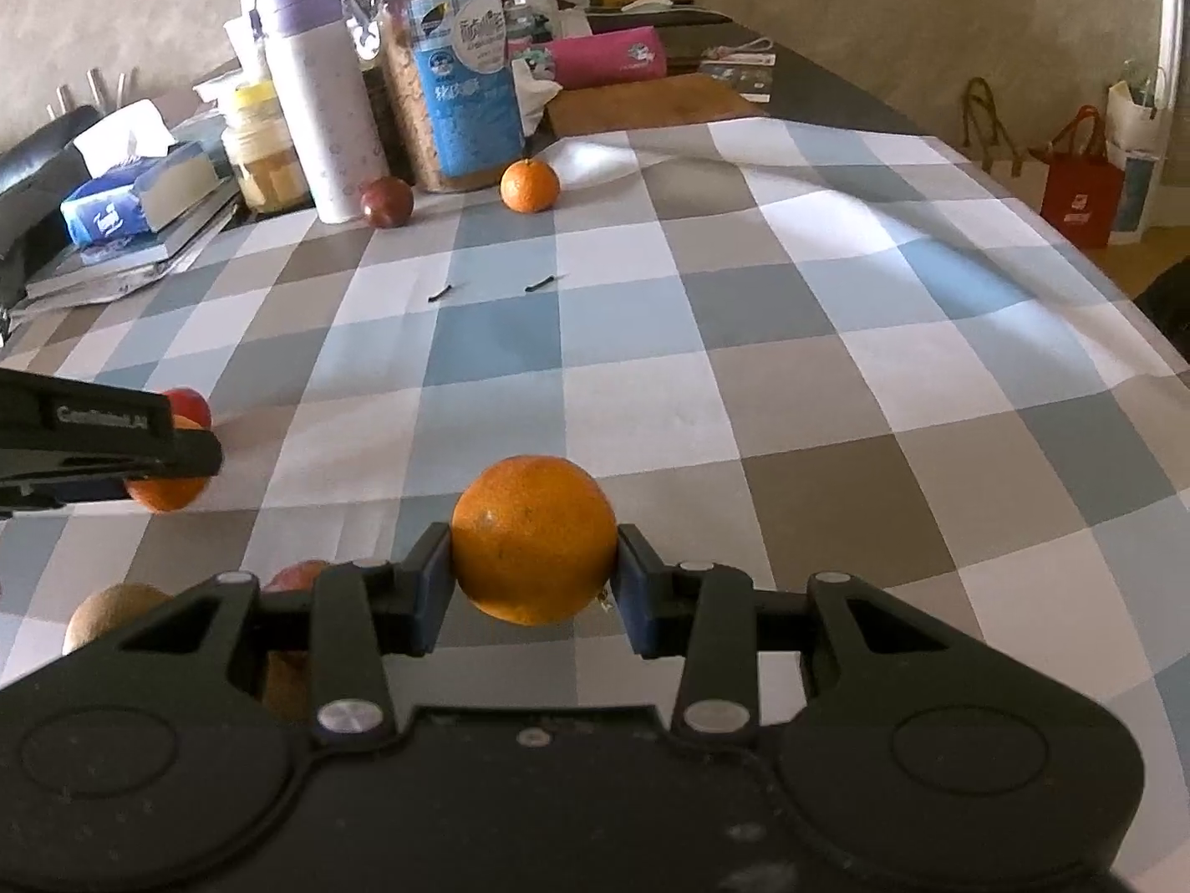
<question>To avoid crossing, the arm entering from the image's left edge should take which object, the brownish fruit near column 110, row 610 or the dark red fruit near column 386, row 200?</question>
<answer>the brownish fruit</answer>
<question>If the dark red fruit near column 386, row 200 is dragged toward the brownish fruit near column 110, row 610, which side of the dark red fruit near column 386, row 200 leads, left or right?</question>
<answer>left</answer>
